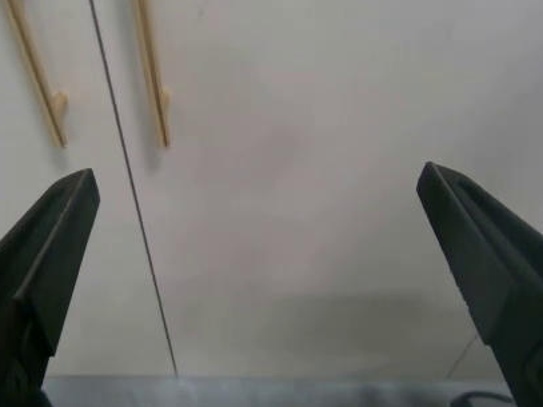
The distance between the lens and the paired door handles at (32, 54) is 0.274 m.
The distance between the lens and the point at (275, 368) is 0.657 m.
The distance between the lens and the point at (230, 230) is 0.427 m.
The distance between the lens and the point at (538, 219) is 0.448 m.
